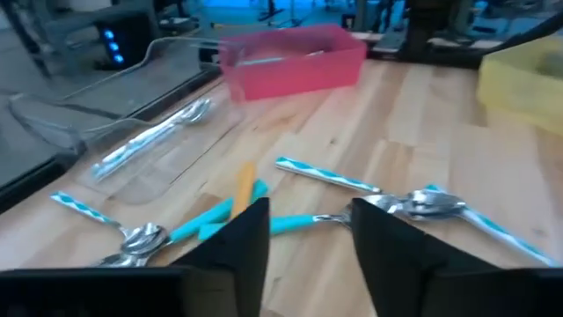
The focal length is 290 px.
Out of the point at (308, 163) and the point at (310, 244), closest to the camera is the point at (310, 244).
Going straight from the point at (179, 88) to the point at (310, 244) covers 0.395 m.
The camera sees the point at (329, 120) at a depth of 0.434 m.
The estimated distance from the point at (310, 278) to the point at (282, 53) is 0.523 m.
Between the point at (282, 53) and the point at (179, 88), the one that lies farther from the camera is the point at (282, 53).
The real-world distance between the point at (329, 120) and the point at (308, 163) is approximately 0.108 m.
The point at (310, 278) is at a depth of 0.239 m.
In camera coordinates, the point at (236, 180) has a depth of 0.340 m.
